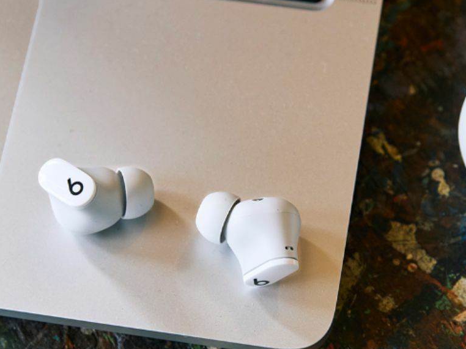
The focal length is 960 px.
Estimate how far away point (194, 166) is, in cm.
24.1
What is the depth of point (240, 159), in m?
0.241
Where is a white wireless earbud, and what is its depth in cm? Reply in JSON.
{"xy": [95, 194], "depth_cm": 22.0}
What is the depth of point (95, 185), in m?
0.219
